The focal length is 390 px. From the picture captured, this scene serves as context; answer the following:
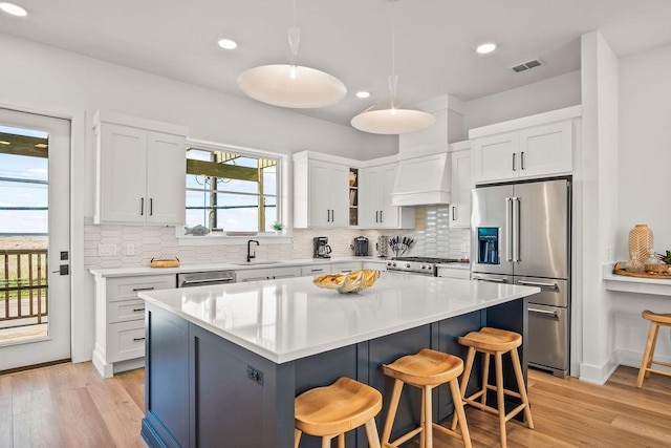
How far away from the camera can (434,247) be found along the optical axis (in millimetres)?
5438

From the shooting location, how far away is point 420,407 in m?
2.33

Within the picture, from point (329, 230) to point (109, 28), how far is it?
3627 mm

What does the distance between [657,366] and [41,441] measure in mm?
4945

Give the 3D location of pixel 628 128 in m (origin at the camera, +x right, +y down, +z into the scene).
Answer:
(2.86, -0.93, 3.84)

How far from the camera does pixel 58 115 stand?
376 cm

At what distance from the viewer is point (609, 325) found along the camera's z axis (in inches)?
144

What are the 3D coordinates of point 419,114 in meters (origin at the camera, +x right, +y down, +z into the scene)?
(0.57, -0.74, 2.66)

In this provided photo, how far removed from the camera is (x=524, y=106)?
4.68 metres

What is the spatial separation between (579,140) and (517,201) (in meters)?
0.74

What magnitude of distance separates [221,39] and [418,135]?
2.82 metres

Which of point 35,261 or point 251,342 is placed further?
point 35,261

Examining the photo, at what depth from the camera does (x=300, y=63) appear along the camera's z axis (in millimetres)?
3975

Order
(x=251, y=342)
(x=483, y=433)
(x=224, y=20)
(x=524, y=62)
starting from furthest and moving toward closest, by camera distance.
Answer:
(x=524, y=62) > (x=224, y=20) > (x=483, y=433) > (x=251, y=342)

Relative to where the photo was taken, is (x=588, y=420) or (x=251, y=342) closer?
(x=251, y=342)

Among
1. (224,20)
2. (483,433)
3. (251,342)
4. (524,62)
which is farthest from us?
(524,62)

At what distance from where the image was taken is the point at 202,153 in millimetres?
4766

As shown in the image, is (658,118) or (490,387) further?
(658,118)

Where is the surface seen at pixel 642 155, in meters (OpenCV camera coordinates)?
(2.93, -0.65, 3.77)

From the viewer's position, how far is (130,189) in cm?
383

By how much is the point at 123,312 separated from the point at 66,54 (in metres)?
2.53

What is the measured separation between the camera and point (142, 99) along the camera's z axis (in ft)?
13.8

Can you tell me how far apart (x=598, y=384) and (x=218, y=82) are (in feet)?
15.6
